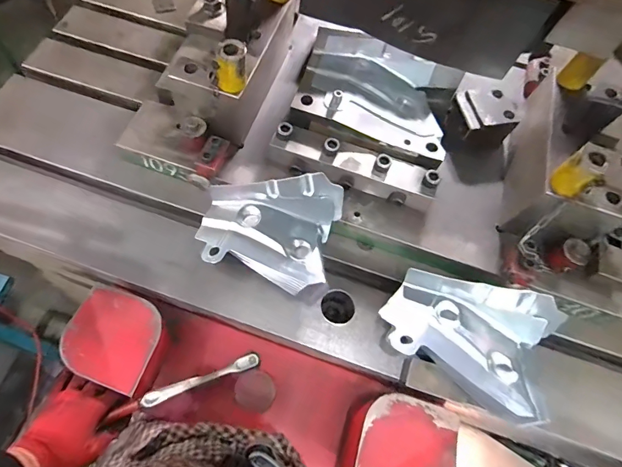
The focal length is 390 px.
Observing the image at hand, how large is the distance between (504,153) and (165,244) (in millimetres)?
576

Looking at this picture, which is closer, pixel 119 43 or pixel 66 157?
pixel 66 157

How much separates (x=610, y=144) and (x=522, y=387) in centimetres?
49.4

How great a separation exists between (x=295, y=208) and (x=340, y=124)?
0.150 m

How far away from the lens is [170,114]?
2.077 ft

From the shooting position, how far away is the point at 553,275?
23.50 inches

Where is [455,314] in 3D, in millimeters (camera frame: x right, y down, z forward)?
(193, 110, 553)

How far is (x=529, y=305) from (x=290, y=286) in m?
0.308

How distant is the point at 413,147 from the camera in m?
0.613

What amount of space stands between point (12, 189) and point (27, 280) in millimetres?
884

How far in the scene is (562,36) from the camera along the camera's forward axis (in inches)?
17.35

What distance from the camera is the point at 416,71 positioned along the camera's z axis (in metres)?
0.649

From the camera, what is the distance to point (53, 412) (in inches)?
17.11

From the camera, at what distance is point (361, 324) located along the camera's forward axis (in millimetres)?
581

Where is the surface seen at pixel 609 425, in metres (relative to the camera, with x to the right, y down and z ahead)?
(0.444, 0.288, 0.634)

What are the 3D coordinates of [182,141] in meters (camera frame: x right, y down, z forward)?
(-0.212, -0.150, 0.627)

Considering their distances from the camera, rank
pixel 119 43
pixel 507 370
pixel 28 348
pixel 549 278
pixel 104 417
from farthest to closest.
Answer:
1. pixel 28 348
2. pixel 119 43
3. pixel 549 278
4. pixel 507 370
5. pixel 104 417

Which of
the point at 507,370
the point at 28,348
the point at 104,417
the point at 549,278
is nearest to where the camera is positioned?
the point at 104,417

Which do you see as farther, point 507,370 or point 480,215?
point 480,215

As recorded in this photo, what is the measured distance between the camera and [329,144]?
59.1 centimetres

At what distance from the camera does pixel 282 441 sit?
17.70 inches

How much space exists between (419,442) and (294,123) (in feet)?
1.534

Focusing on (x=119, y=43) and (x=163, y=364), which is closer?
(x=163, y=364)
